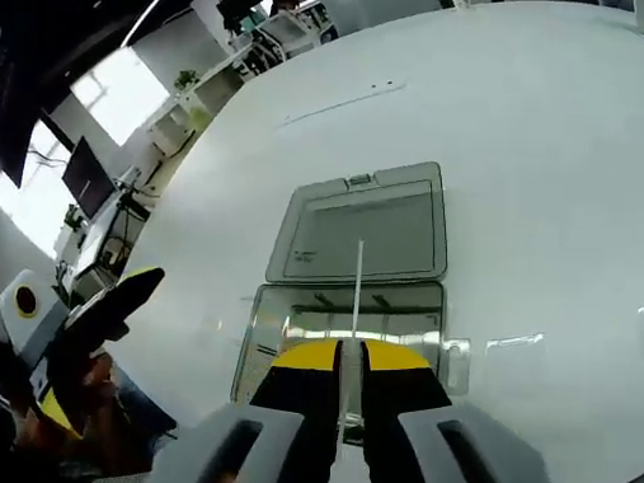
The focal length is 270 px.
**Question:** Looking at this photo, what's the depth of the fixture at x=342, y=331? A rough figure will do.
**Answer:** Approx. 230 mm

**Question:** Looking at this photo, what's the depth of the open lid at x=363, y=233? A rough figure will do.
**Answer:** Approx. 255 mm

**Question:** Looking at this photo, what's the depth of pixel x=200, y=170? A rough figure will do.
**Answer:** Approx. 651 mm

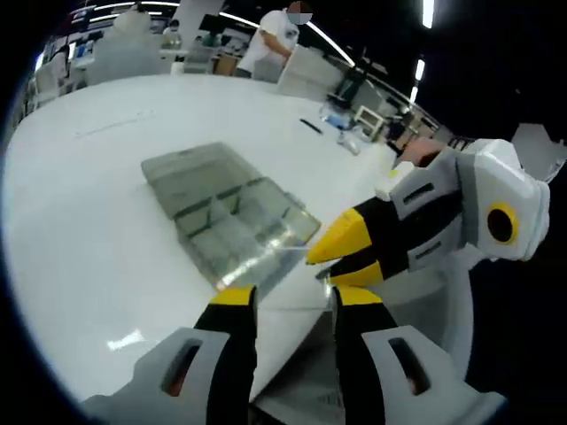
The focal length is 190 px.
**Question:** Looking at this photo, what's the depth of pixel x=191, y=158? A rough figure will do.
**Answer:** Approx. 273 mm

**Question:** Looking at this photo, what's the depth of pixel x=360, y=158? A rough figure will do.
**Answer:** Approx. 748 mm

**Question:** Looking at this photo, what's the depth of pixel x=269, y=105? A rough figure will do.
**Answer:** Approx. 768 mm

